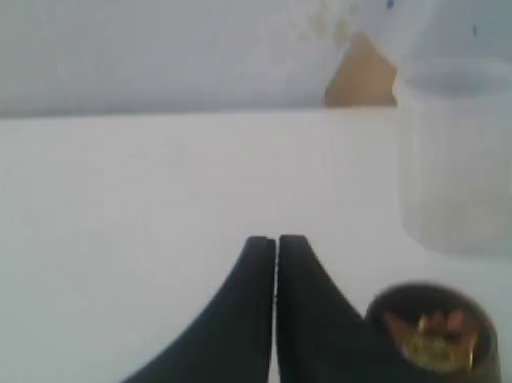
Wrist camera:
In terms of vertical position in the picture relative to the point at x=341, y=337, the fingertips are further up.
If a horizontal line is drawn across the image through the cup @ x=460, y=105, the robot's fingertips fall below it.
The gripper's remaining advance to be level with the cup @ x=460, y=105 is 10.1 in.
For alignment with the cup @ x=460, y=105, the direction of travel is right.
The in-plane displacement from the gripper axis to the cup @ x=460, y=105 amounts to 5.5 in to the right and 1.7 in down.
